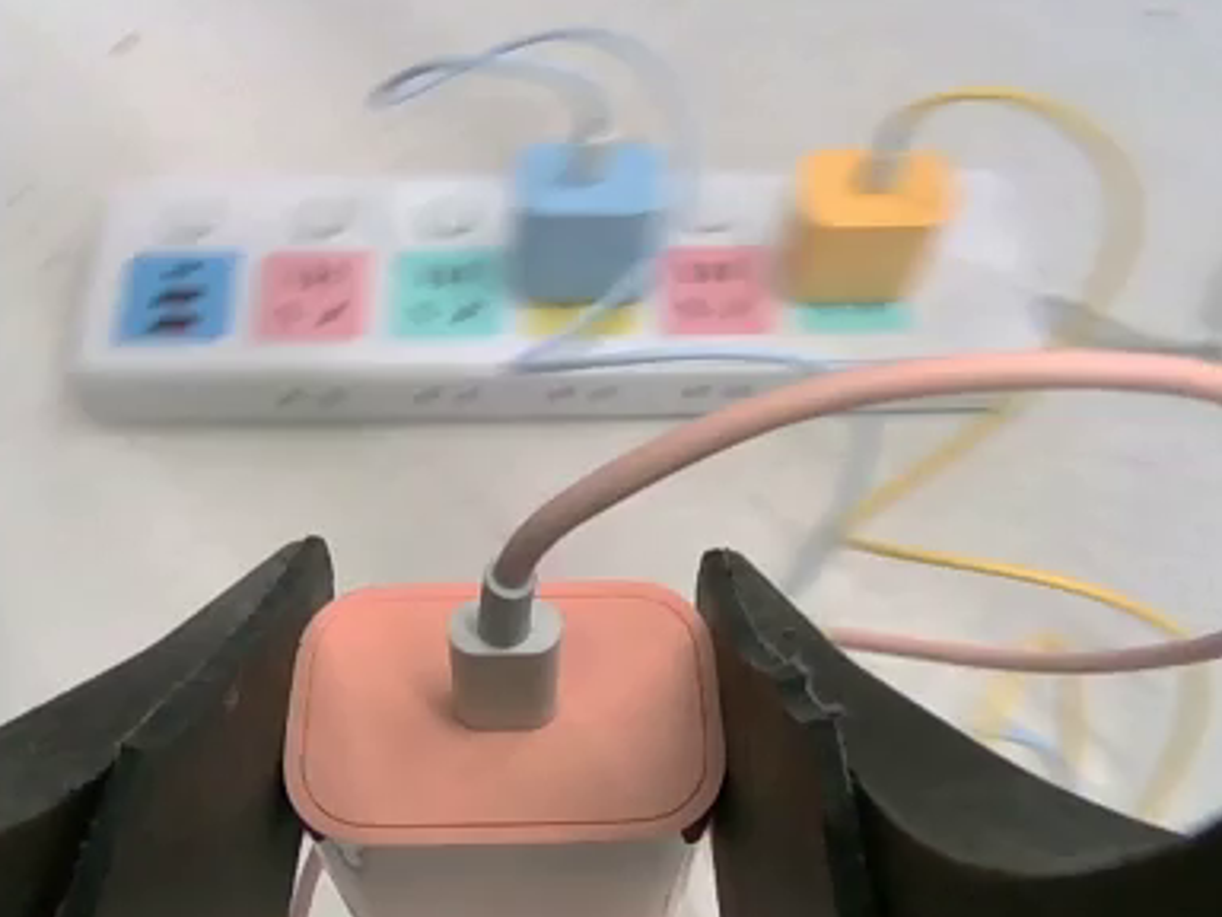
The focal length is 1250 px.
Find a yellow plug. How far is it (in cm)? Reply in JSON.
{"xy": [860, 246], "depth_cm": 36.2}
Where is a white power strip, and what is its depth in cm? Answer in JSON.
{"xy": [243, 297], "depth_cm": 39.0}
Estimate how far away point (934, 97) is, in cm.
47.6
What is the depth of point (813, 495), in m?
0.391
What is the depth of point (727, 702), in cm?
12.0
